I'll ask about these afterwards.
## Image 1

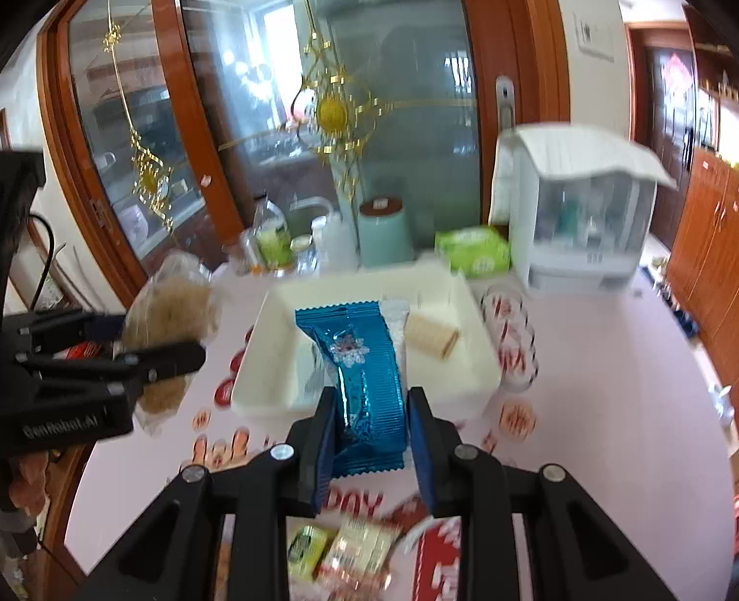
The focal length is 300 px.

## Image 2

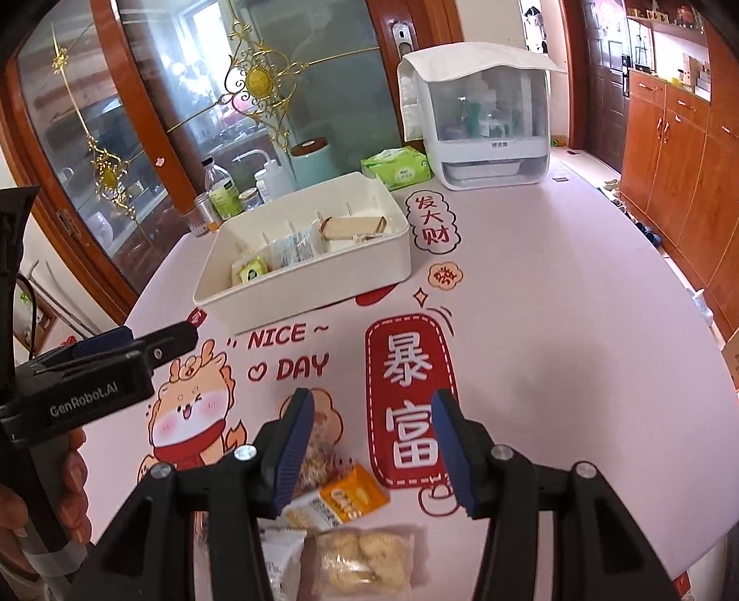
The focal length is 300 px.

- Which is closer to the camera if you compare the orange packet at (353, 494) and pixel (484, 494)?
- pixel (484, 494)
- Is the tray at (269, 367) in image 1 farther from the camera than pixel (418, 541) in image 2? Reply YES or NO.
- YES
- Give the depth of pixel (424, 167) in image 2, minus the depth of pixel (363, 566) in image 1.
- 15.1 inches
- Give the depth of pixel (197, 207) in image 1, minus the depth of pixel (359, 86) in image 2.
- 8.0 inches
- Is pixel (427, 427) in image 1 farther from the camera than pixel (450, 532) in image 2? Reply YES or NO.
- NO
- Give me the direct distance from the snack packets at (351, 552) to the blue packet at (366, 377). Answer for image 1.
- 9.9 inches
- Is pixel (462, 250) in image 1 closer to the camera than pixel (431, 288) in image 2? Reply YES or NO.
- NO
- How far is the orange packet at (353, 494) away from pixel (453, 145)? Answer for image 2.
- 21.3 inches
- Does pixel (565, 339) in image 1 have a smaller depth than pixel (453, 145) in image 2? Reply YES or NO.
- YES
